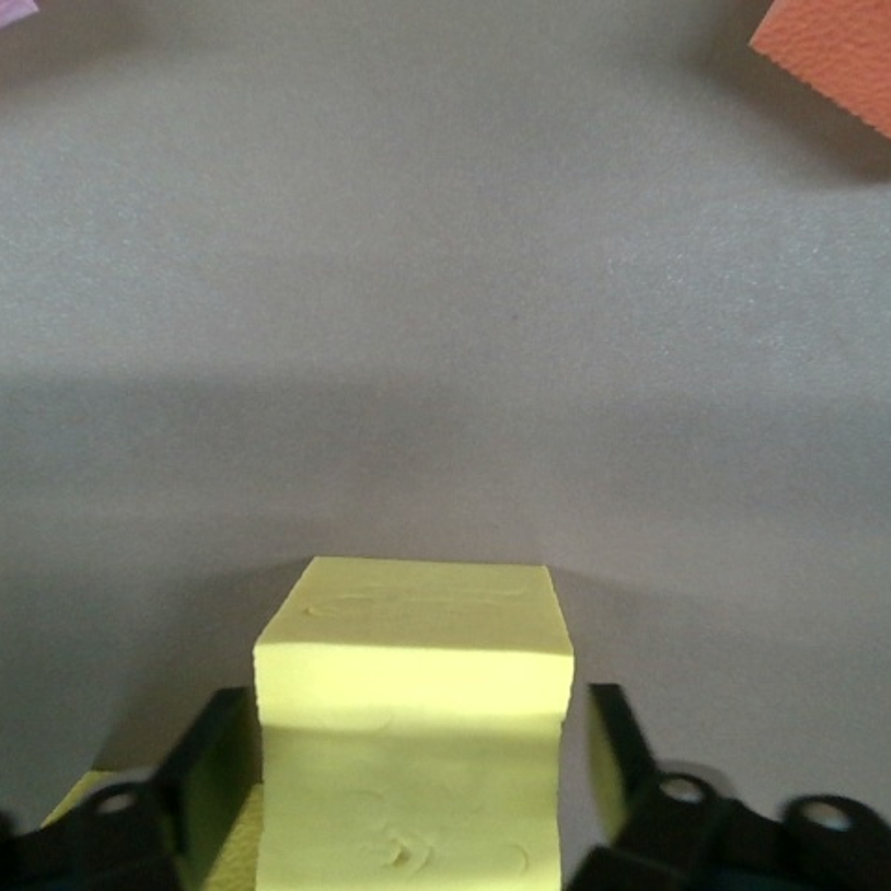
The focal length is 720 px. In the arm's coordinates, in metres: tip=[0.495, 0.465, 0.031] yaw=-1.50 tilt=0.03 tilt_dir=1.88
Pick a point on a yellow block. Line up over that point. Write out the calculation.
Yellow block: pixel (414, 682)
Spot straight below the gripper: (419, 709)
Gap right in the picture ≈ 0.003 m
Gap up in the picture ≈ 0.022 m
Picture right, in the arm's axes = (cos(yaw), sin(yaw)) = (cos(-1.50), sin(-1.50)) = (0.071, -0.997)
Picture up, in the arm's axes = (-sin(yaw), cos(yaw)) = (0.997, 0.071)
Move = gap right × picture right + gap up × picture up = 0.003 × (0.071, -0.997) + 0.022 × (0.997, 0.071) = (0.022, -0.001) m
Target = tip + move = (0.495, 0.465) + (0.022, -0.001) = (0.517, 0.464) m
Length of the move = √(0.022² + (-0.001)²) = 0.022 m
Lined up already (within 0.02 m)? 0.022 ≥ 0.02, so no
